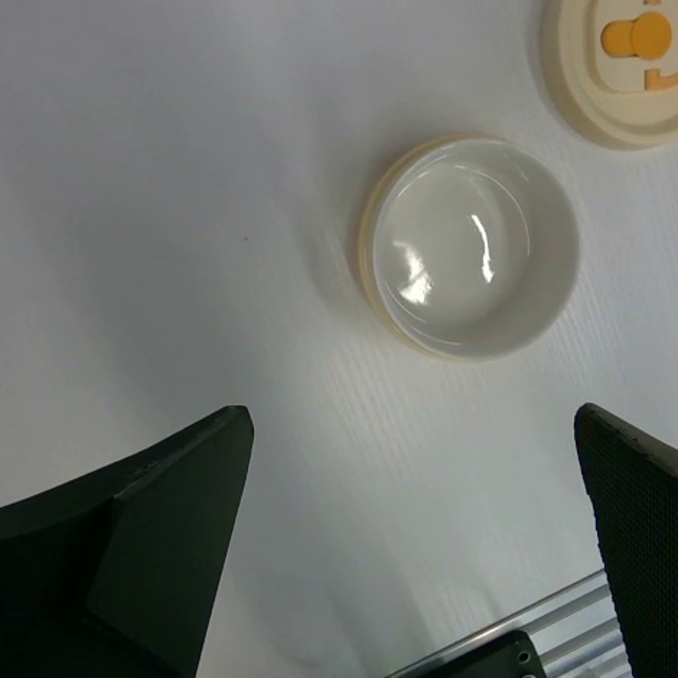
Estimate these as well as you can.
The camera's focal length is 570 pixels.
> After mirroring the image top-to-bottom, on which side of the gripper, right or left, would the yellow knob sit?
right
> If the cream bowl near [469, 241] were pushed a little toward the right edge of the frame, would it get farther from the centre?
yes
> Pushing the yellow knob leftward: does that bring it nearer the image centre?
yes
